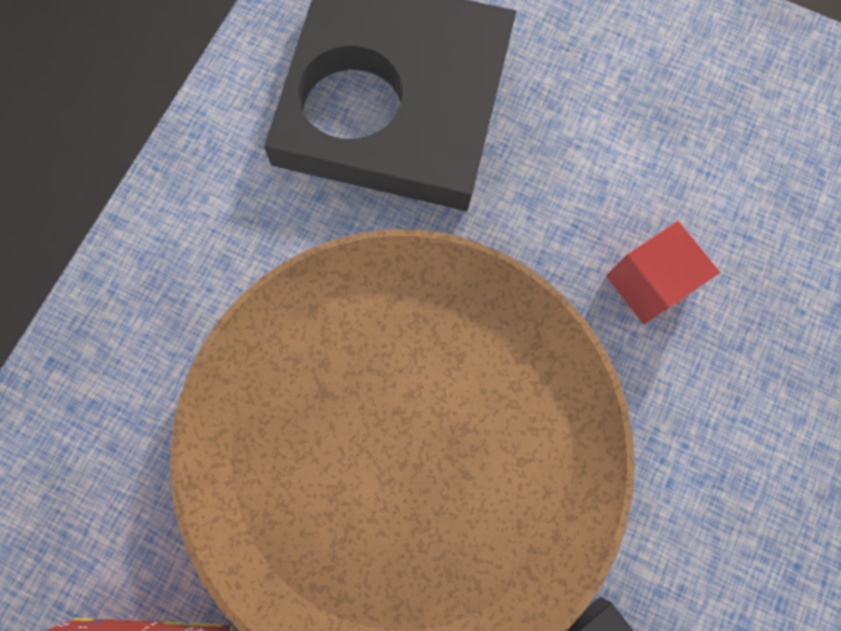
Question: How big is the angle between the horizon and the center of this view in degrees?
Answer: About 74°.

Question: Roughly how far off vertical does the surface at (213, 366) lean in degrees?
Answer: About 50°.

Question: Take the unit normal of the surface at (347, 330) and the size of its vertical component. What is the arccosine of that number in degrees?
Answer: About 0°.

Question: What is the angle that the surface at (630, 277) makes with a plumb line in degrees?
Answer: About 0°.

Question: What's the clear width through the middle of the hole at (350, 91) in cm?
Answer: About 5 centimeters.

